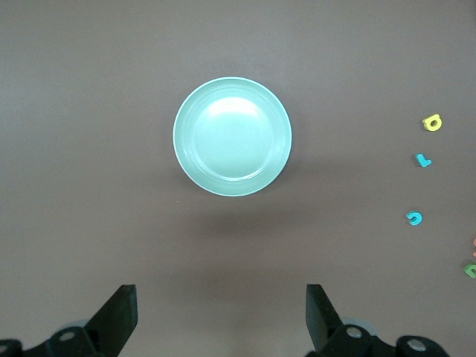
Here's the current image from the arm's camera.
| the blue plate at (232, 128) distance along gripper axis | 13.5 inches. |
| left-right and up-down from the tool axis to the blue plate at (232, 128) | Left by 0.2 inches, then up by 4.9 inches. |
